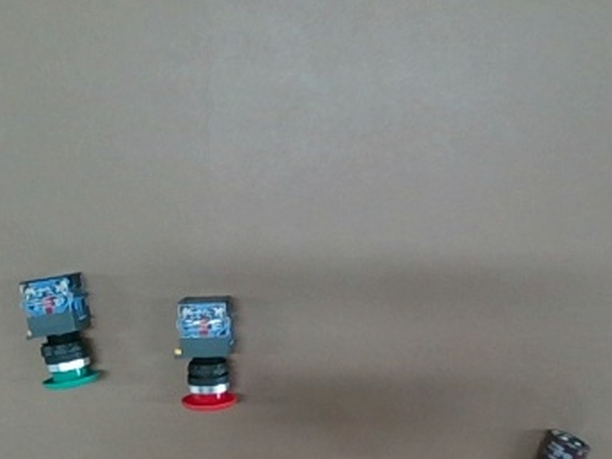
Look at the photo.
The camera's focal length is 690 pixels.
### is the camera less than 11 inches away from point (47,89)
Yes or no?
No

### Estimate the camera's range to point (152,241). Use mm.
495 millimeters from the camera.

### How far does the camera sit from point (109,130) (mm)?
It's roughly 489 millimeters from the lens.

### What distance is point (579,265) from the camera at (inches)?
I'd estimate 18.9 inches.

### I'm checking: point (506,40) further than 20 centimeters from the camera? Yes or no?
Yes

